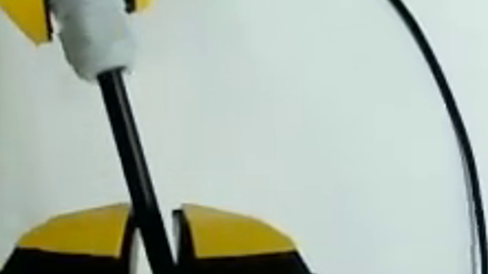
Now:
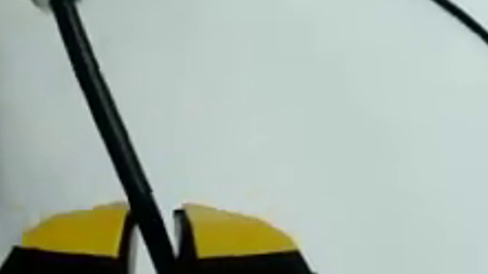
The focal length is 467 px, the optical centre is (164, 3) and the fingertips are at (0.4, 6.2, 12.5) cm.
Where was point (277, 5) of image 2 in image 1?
[293, 60]
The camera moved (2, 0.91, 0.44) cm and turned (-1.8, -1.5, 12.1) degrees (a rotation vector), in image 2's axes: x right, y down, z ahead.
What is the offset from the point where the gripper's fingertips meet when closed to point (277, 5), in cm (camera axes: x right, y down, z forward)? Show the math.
Same point in image 1: (293, 60)
Lens distortion: too large to triangulate
Estimated depth ≈ 25.1 cm
Right of the camera = (x - centre x) * depth / focal length = (277 - 164) * 25.1 / 467 = 6.1 cm
Down from the camera = (y - centre y) * depth / focal length = (5 - 3) * 25.1 / 467 = 0.1 cm
Offset = (right, down, depth) - fingertips = (6.1, 0.1, 25.1) - (0.4, 6.2, 12.5) = (5.7, -6.1, 12.6) cm
Between the fingers? no
